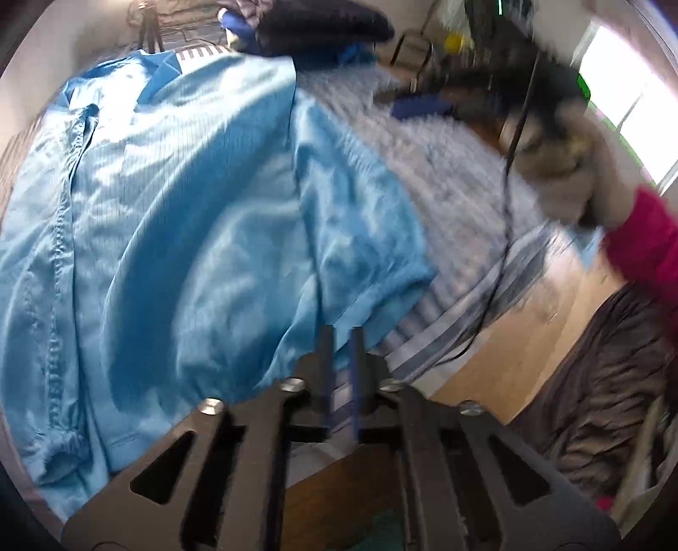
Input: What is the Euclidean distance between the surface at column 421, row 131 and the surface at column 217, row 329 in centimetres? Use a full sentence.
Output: The surface at column 421, row 131 and the surface at column 217, row 329 sit about 36.9 centimeters from each other.
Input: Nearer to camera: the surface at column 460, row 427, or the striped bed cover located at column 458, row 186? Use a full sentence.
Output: The nearer to the camera, of the surface at column 460, row 427 and the striped bed cover located at column 458, row 186, is the surface at column 460, row 427.
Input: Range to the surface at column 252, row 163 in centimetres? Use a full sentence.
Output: The distance from the camera to the surface at column 252, row 163 is 22.1 centimeters.
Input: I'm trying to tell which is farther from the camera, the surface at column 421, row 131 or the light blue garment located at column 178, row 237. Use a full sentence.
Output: Checking the surface at column 421, row 131 against the light blue garment located at column 178, row 237, the farther from the camera turns out to be the surface at column 421, row 131.
